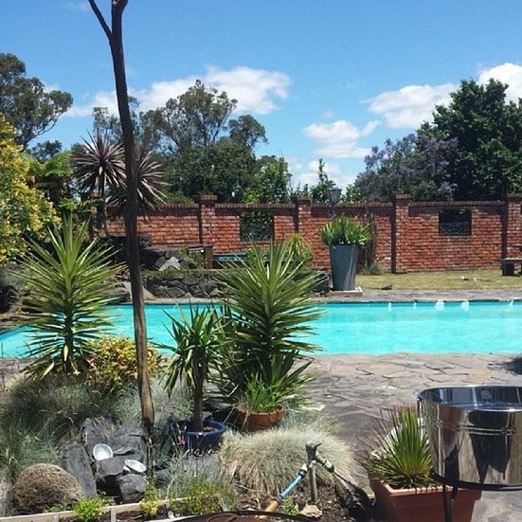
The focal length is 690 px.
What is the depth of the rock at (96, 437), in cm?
419.9
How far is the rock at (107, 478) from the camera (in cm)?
373.4
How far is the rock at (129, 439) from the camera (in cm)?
408.6
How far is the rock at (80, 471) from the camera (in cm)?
372.7
